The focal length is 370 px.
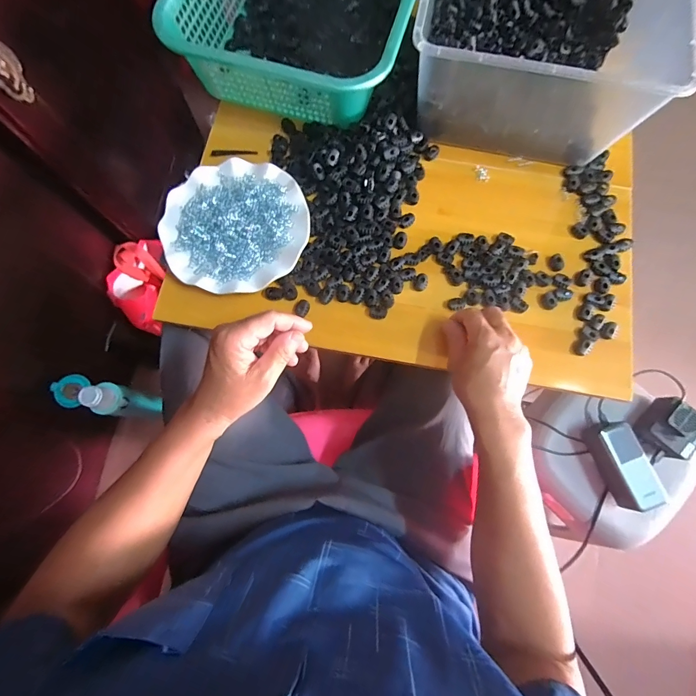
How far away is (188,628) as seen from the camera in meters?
0.259

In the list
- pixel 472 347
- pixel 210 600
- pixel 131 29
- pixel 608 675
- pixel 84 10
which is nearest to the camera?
pixel 210 600

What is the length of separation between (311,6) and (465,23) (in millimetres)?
231

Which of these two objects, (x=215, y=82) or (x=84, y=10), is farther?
(x=84, y=10)

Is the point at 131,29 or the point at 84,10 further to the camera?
the point at 131,29

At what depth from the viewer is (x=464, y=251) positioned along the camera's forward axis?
0.476 m

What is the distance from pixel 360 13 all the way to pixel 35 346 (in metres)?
0.806

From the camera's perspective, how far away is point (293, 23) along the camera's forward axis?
537mm

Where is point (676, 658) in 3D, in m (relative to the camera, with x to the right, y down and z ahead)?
(0.751, 0.710, 0.837)

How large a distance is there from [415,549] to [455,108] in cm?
56.4

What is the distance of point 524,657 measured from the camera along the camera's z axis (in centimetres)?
31.2

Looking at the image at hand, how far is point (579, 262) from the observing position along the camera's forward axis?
475 millimetres

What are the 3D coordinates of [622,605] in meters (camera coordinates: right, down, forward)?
(0.680, 0.638, 0.906)

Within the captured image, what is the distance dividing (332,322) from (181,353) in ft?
0.681

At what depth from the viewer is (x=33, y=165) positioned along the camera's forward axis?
1.861 ft

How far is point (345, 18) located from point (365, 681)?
2.492 feet

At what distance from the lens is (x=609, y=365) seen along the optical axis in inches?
17.49

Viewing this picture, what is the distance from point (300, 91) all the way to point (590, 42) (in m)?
0.418

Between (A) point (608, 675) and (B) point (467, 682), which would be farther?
(A) point (608, 675)

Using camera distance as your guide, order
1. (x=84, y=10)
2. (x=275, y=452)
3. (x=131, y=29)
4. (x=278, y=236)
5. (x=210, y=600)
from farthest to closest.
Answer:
1. (x=131, y=29)
2. (x=84, y=10)
3. (x=275, y=452)
4. (x=278, y=236)
5. (x=210, y=600)

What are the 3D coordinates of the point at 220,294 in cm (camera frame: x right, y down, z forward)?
(-15.7, -6.6, 45.1)

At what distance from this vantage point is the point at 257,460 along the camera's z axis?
0.497 m

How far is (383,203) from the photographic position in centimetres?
48.5
